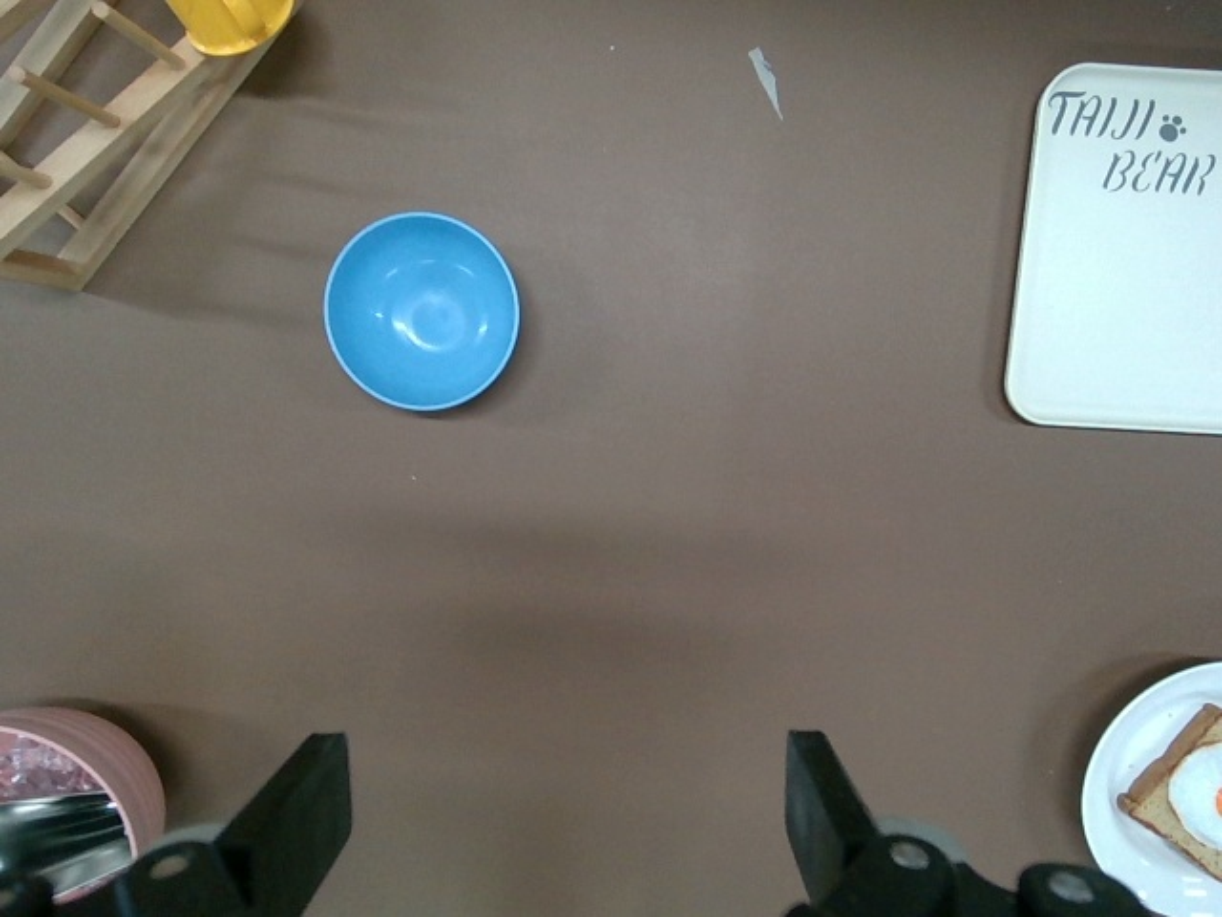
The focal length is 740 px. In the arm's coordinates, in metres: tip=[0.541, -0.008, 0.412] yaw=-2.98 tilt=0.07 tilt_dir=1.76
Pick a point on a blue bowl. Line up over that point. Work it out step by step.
Blue bowl: pixel (422, 314)
Spot straight below the gripper: (602, 461)
Offset right in the image ≈ -0.130 m
Offset up in the image ≈ 0.114 m
Image right, in the arm's axes = (cos(yaw), sin(yaw)) = (cos(-2.98), sin(-2.98)) = (-0.987, -0.161)
Image up, in the arm's axes = (-sin(yaw), cos(yaw)) = (0.161, -0.987)
Move = offset right * image right + offset up * image up = -0.130 * (-0.987, -0.161) + 0.114 * (0.161, -0.987) = (0.147, -0.092) m
Goal = tip + move = (0.541, -0.008) + (0.147, -0.092) = (0.688, -0.100) m
Distance to move = sqrt(0.147^2 + (-0.092)^2) = 0.173 m
Lined up already (within 0.02 m)? 0.173 >= 0.02, so no
